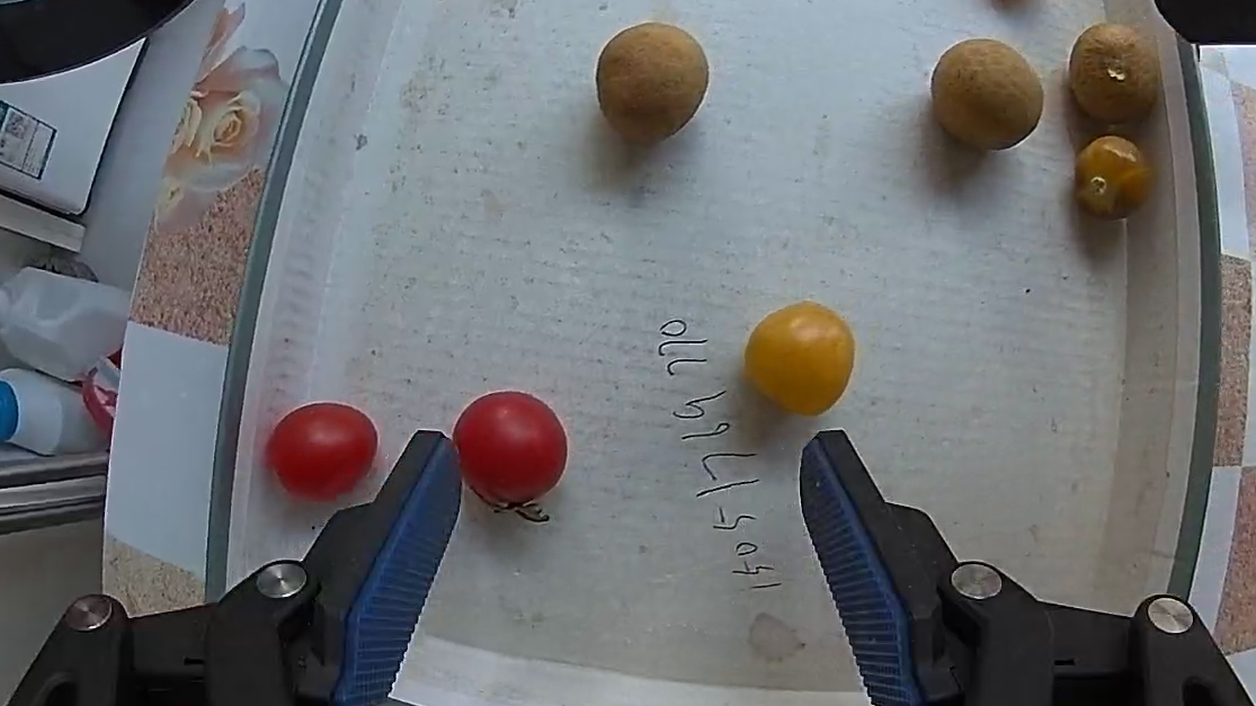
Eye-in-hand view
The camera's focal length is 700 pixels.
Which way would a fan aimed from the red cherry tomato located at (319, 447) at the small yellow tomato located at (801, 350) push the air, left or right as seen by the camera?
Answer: right
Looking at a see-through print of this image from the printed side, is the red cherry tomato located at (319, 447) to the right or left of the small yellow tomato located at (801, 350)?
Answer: left
